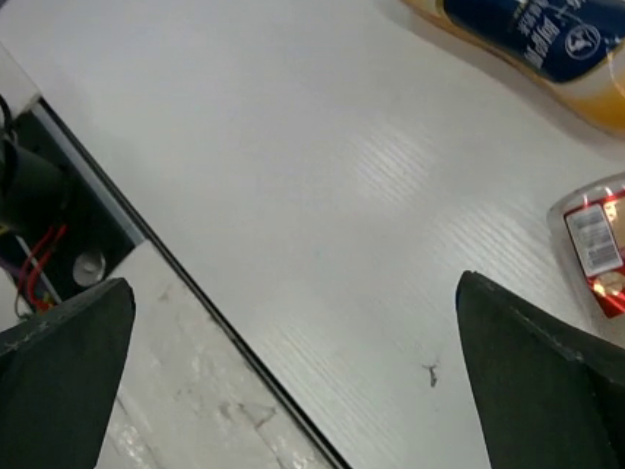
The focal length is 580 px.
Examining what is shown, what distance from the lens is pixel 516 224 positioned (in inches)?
13.32

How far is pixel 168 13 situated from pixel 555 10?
32.6 centimetres

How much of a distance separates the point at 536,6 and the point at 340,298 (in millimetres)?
203

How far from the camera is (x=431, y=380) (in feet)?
1.089

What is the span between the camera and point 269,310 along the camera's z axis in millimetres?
381

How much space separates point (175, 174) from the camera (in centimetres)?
44.1

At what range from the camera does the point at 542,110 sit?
351mm

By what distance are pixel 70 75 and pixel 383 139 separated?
30.9cm

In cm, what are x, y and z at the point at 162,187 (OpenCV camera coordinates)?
(-11.5, -3.6, 44.2)

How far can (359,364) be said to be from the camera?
1.146ft

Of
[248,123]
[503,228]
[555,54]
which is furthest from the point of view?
[248,123]

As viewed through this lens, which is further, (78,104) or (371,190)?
(78,104)

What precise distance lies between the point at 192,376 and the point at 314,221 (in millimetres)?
132

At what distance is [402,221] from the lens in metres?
0.365

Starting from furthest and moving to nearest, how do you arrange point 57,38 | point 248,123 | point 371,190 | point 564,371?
point 57,38
point 248,123
point 371,190
point 564,371

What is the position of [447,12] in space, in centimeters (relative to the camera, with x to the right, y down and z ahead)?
(8.2, -13.5, 34.6)

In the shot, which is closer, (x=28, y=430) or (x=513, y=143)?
(x=28, y=430)

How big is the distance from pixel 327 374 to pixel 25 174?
0.854ft

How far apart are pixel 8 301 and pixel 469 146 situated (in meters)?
0.386

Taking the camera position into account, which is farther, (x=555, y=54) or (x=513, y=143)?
(x=513, y=143)

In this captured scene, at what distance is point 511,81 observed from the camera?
36.4 centimetres

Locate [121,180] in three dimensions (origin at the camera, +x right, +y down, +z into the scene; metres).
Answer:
(-0.152, -0.043, 0.459)

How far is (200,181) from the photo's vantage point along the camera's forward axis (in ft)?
1.412
